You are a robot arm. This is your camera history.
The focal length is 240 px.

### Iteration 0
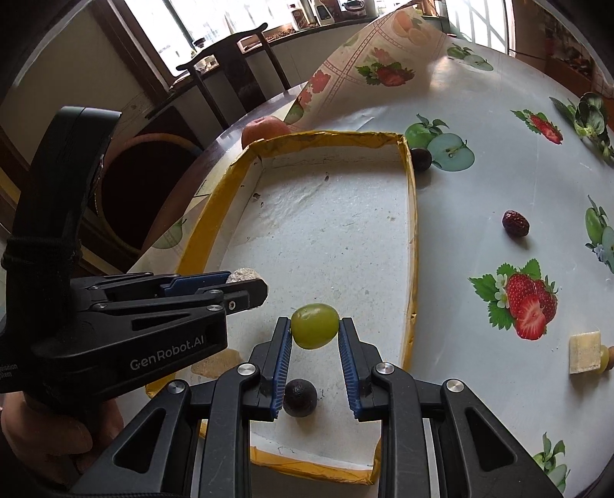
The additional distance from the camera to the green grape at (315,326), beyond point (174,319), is 1.4 inches.
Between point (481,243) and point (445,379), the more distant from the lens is point (481,243).
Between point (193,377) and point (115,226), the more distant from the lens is point (115,226).
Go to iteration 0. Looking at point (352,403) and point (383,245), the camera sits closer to point (352,403).

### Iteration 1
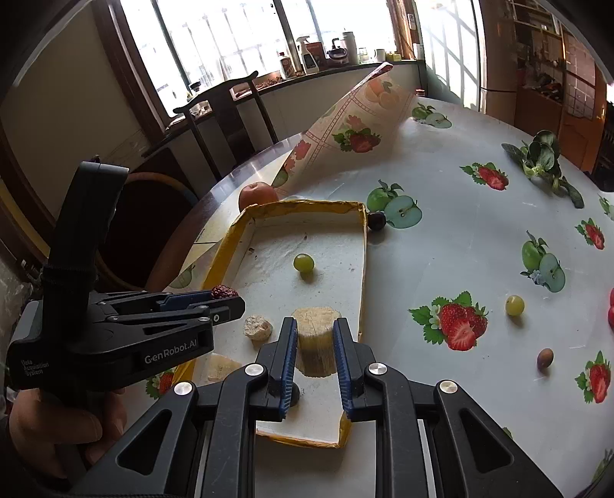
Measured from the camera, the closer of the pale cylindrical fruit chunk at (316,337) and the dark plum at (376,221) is the pale cylindrical fruit chunk.
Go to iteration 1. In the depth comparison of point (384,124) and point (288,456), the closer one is point (288,456).
